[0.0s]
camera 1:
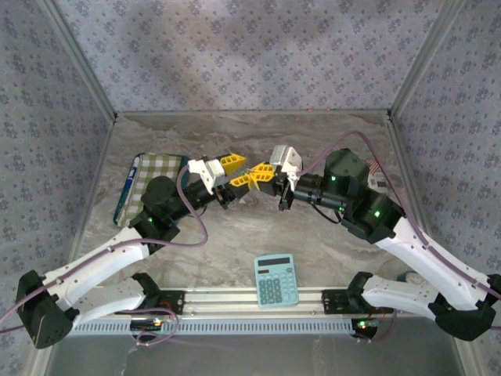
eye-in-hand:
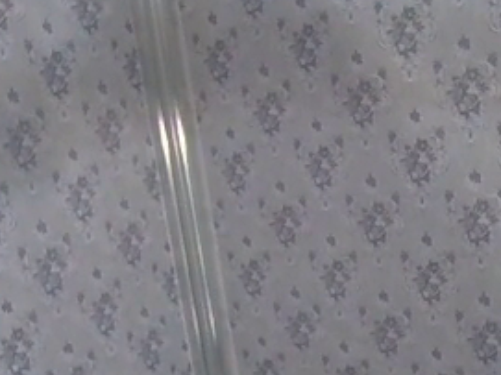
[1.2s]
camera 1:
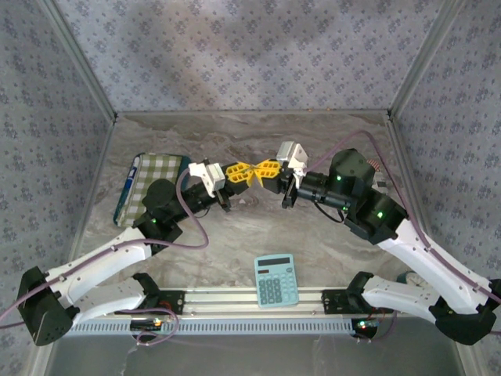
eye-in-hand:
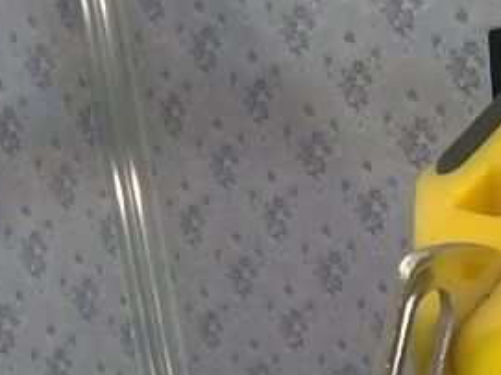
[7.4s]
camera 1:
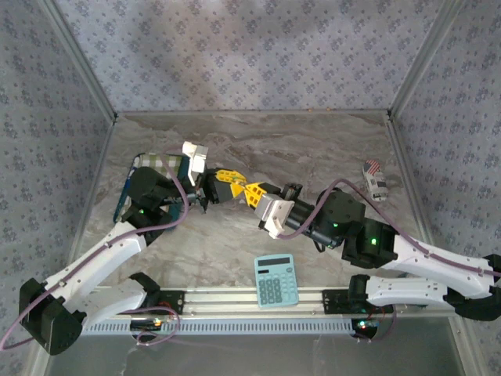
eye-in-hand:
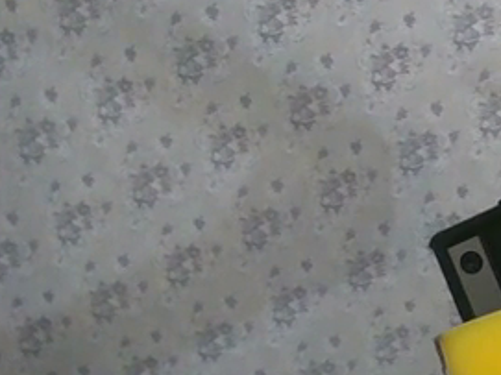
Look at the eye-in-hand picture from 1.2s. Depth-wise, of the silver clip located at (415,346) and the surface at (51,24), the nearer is the silver clip located at (415,346).
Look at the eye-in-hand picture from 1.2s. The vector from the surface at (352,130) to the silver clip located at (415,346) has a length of 68.8 cm.
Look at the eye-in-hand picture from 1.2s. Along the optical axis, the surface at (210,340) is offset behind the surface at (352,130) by 13.5 cm.
